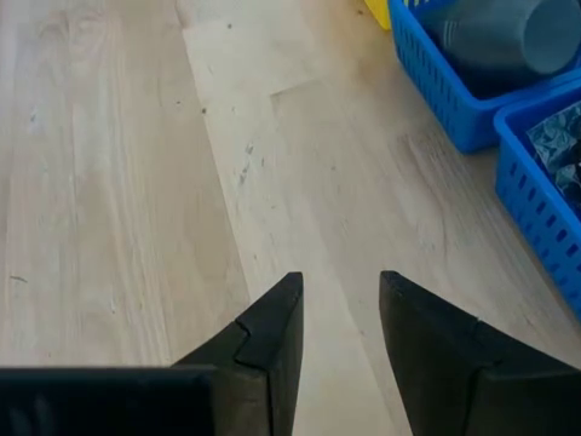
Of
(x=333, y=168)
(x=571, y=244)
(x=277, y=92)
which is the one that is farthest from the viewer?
(x=277, y=92)

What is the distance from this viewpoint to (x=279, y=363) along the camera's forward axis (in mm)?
64

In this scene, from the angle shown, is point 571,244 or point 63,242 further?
point 63,242

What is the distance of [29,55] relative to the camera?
0.33 metres

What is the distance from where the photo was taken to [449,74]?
0.591ft

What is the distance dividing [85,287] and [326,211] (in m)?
0.14

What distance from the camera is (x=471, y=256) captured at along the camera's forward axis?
19.9 cm

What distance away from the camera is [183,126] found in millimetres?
268

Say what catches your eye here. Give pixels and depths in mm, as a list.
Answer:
- grey bottle (519, 36): 150 mm
- bins (573, 248): 152 mm
- blue bin (458, 103): 186 mm

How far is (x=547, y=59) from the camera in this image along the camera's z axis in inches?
6.11

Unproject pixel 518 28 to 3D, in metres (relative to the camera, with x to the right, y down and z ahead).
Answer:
(0.090, -0.074, 0.150)

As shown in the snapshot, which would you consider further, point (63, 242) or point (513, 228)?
point (63, 242)

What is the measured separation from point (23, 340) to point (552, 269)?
276mm

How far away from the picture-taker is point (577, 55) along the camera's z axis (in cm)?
16.3

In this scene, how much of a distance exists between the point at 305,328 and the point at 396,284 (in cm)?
11.1

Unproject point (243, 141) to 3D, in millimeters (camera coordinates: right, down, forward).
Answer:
(-30, -50, 255)

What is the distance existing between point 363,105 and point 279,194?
82mm

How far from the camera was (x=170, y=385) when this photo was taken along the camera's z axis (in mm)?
35
